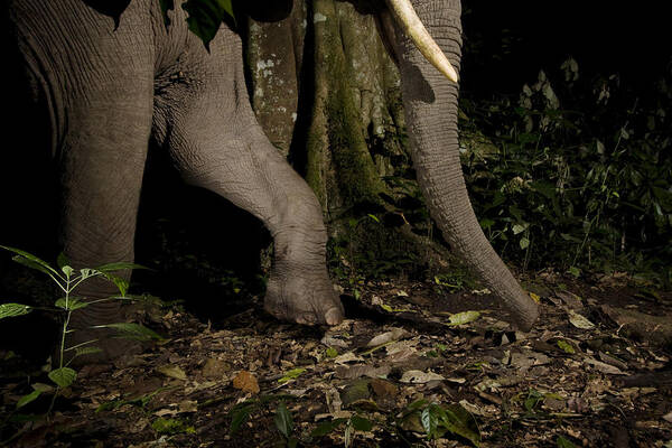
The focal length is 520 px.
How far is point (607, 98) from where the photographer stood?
4051 millimetres

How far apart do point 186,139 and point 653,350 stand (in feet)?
7.94

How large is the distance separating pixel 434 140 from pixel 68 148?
1483 mm

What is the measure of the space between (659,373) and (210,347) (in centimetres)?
187

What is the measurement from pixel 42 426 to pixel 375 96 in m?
2.81

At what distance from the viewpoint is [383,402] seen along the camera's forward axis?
1.79 meters

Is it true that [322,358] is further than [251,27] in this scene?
No

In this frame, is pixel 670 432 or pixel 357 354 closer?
pixel 670 432

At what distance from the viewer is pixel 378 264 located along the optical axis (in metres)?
3.36

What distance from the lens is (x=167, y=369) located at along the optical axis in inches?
84.4

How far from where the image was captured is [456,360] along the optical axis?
7.04ft

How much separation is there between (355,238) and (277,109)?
1.01m

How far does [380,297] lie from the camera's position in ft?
9.89

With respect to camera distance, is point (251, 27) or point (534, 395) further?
point (251, 27)

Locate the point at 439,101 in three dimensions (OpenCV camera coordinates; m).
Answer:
(0.42, -0.50, 2.14)

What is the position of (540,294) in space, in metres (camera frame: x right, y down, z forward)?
(1.20, 0.41, 3.09)

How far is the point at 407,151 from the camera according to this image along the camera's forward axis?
3736 millimetres

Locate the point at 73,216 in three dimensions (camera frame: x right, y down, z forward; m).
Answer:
(-1.08, -0.03, 2.15)

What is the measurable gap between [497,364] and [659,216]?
2.31 meters

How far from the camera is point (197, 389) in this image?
6.60ft

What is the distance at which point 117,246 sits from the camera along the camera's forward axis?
2236mm

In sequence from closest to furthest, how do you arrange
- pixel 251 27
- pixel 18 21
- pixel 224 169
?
pixel 18 21 < pixel 224 169 < pixel 251 27

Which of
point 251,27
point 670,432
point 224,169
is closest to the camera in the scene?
point 670,432
